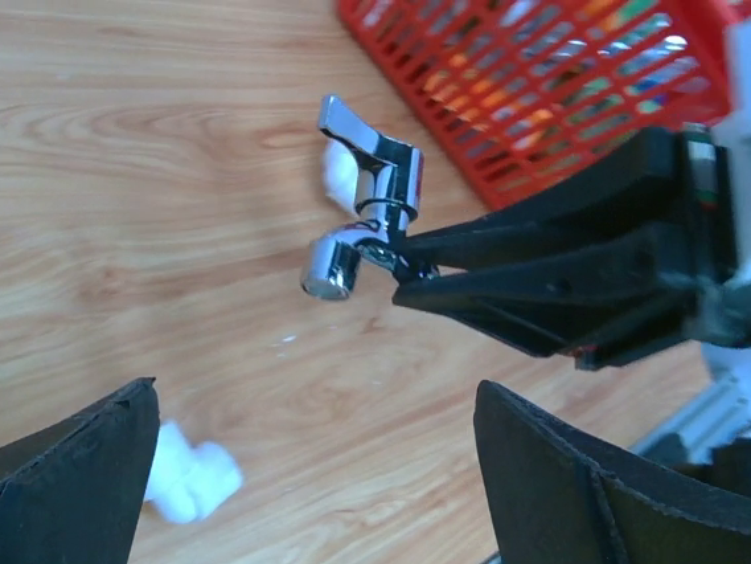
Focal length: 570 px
After mirroring the image left-to-right, is the red basket at (533, 78) on the right or left side? left
Would a gripper nudging the red basket at (533, 78) straight to the image's closest side edge push it right or left? right
